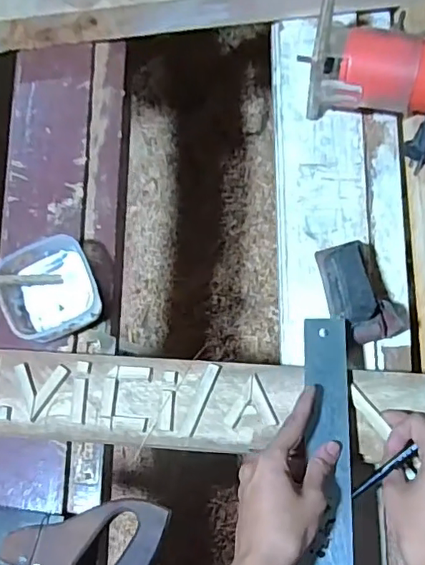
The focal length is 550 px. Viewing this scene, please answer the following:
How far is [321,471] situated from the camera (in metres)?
0.430

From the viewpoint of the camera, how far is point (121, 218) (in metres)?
0.661

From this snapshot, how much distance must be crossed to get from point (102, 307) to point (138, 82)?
87.2 cm

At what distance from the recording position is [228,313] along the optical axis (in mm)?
1041

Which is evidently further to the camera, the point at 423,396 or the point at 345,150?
the point at 345,150

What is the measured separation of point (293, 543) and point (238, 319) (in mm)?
661

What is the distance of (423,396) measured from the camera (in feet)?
1.607

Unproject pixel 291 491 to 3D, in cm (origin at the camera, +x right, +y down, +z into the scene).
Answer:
(6.3, 16.5, 40.2)

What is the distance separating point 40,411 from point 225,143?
827 mm

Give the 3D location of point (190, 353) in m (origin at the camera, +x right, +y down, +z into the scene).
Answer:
(-0.040, 0.143, 1.038)

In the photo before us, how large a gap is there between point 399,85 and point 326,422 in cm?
34.6

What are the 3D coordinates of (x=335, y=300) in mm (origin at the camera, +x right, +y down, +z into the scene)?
(126, 23, 561)

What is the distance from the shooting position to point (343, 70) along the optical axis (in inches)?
23.89

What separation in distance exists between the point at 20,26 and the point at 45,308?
1.067 ft

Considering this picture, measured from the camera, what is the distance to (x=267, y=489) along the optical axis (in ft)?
1.310

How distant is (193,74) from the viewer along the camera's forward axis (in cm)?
127.2

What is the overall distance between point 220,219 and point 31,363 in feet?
2.273

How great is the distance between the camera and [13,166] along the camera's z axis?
67.7 cm

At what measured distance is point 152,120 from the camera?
131.7cm
